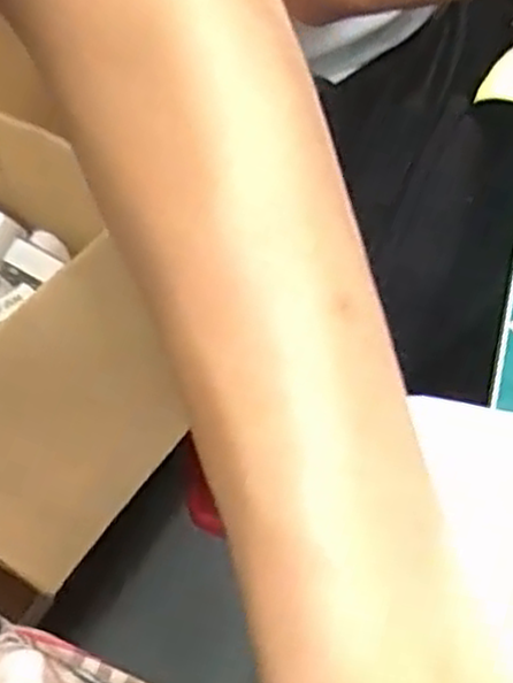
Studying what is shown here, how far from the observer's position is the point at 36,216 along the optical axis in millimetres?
1006

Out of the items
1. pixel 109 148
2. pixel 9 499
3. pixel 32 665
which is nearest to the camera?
pixel 109 148

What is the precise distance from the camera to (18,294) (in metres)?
0.858

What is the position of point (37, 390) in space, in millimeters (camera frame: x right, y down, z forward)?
(-176, 41, 713)

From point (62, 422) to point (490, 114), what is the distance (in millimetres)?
425

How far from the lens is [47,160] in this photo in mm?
935

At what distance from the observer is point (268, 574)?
15.8 centimetres

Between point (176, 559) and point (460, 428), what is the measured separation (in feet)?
2.809

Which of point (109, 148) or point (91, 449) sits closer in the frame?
point (109, 148)

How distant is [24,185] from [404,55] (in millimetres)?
526

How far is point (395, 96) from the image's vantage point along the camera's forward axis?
0.652 meters

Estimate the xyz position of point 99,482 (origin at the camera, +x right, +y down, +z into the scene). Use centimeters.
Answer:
(-12.5, 11.4, 69.4)

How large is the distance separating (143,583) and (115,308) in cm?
49.2

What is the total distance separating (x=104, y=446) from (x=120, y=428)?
2.0cm

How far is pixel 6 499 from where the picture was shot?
676mm

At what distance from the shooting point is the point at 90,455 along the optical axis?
70.3 centimetres

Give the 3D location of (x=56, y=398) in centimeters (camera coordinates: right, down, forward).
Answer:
(-16.2, 4.8, 71.5)

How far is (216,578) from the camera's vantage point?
1.065 metres

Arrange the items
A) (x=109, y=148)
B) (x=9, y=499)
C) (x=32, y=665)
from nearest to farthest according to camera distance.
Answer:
1. (x=109, y=148)
2. (x=32, y=665)
3. (x=9, y=499)

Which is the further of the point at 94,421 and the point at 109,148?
the point at 94,421

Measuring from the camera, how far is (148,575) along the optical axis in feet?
3.540

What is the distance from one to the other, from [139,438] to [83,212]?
1.134ft
